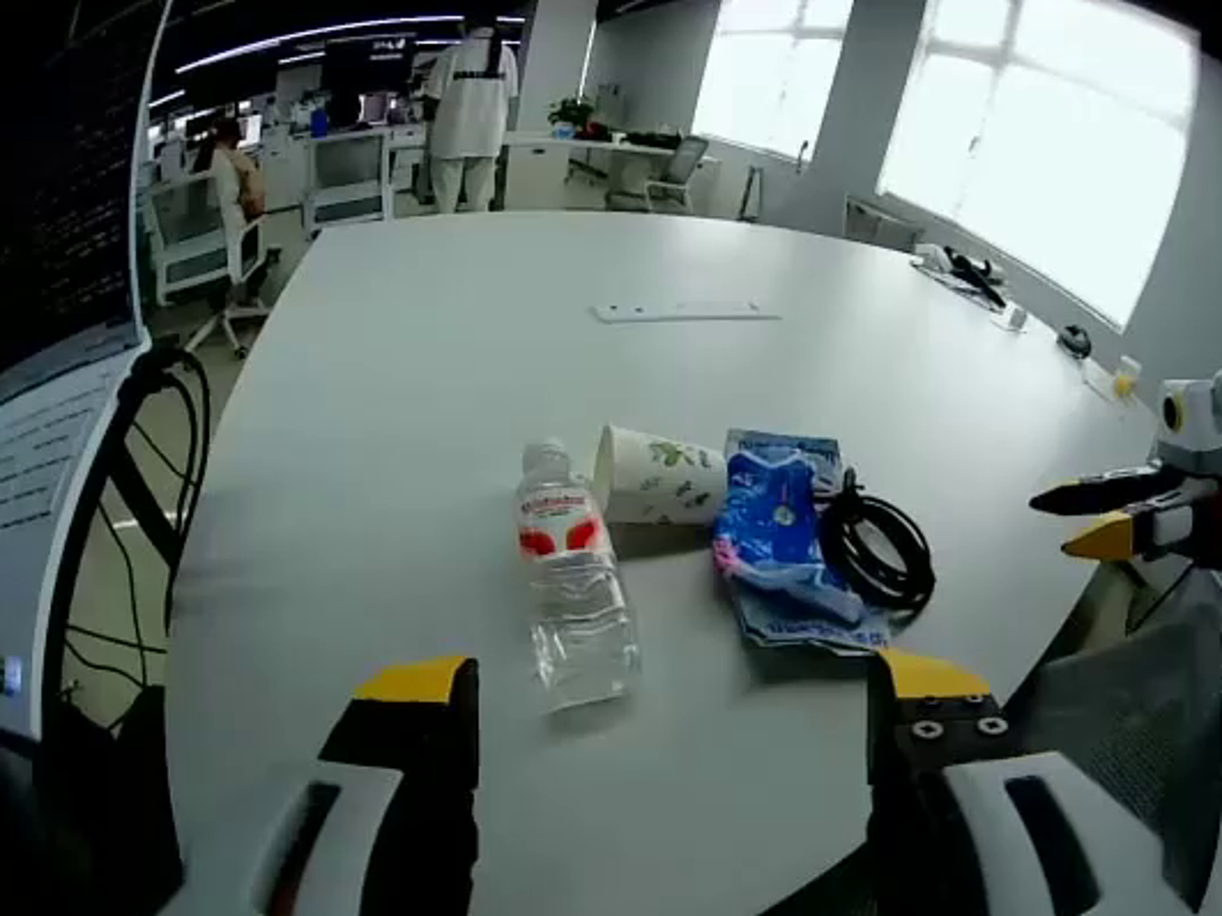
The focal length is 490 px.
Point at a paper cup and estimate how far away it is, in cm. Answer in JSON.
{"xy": [650, 477], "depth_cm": 29.8}
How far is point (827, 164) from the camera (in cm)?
284.8
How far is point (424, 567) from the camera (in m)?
0.274
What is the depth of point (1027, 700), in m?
0.259
